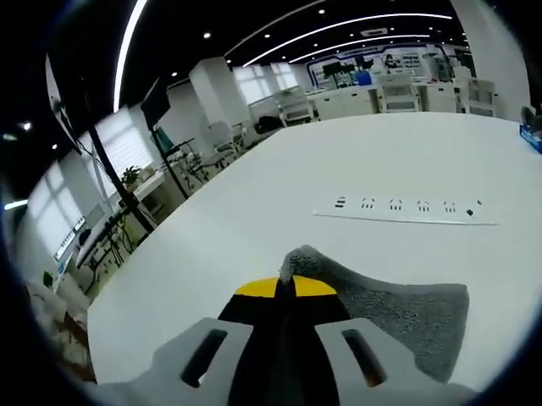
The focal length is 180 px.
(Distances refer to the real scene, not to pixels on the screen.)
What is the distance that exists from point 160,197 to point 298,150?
3116 mm

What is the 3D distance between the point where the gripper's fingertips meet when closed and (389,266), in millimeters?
103

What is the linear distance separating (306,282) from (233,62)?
5.767m

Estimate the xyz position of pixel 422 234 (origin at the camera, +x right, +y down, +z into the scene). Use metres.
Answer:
(0.163, 0.043, 0.157)

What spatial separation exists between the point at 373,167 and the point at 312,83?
6.606m

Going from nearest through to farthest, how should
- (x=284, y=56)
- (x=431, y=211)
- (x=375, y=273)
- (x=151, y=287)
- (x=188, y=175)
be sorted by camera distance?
(x=375, y=273)
(x=431, y=211)
(x=151, y=287)
(x=188, y=175)
(x=284, y=56)

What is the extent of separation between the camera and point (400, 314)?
0.313 feet

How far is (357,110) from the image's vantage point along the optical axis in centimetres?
199.8

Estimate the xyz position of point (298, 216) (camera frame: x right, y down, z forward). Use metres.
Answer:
(0.027, 0.028, 0.274)

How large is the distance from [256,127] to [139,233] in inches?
84.49

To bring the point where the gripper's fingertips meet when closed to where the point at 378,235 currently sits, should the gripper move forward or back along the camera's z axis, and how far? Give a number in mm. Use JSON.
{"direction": "forward", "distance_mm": 59}

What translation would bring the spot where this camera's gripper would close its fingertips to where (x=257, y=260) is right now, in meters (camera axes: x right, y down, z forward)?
(-0.044, 0.028, 0.100)

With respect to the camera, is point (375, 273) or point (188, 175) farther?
point (188, 175)

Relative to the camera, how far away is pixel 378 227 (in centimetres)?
19.6

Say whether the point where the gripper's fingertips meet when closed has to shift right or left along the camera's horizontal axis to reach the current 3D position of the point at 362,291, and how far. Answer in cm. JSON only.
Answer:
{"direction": "right", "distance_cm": 5.9}

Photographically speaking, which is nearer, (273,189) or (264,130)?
(273,189)

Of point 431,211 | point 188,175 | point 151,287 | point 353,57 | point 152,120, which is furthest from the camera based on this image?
point 353,57

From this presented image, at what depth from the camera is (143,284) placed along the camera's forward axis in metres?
0.249

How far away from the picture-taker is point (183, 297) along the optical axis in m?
0.204

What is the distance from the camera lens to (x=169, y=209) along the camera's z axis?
2.719m

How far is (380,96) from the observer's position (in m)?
1.827

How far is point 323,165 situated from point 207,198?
32.2 cm

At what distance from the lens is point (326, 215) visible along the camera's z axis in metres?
0.253

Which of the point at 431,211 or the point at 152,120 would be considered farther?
the point at 152,120

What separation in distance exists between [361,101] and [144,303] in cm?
256.3

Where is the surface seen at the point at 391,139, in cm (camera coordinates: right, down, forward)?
(28.0, -14.6, 37.6)

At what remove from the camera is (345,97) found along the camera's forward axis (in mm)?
2001
